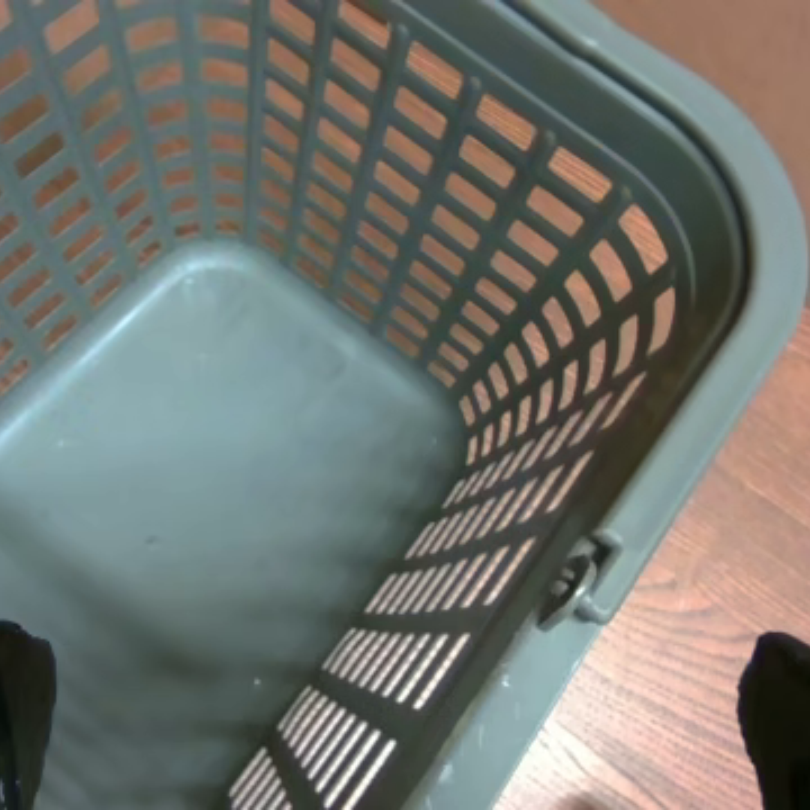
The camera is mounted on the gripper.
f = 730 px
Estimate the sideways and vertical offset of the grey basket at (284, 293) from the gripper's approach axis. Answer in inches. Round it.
It's 3 in left and 3 in down.

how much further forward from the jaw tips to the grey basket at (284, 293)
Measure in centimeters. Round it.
Roughly 39 cm.

